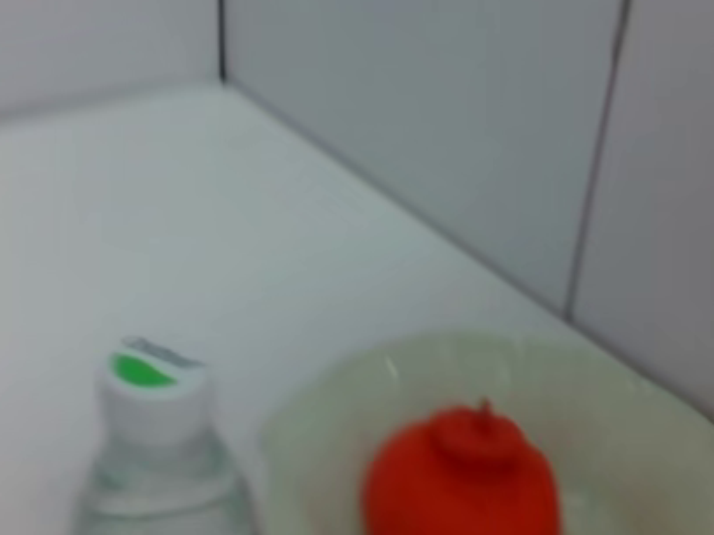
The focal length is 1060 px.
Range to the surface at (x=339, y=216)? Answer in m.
About 0.709 meters.
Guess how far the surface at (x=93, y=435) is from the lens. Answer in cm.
About 52.5 centimeters.
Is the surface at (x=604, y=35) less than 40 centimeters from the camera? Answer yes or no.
No.
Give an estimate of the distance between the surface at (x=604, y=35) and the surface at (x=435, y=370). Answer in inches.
About 7.6 inches.
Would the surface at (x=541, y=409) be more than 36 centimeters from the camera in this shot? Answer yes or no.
Yes.
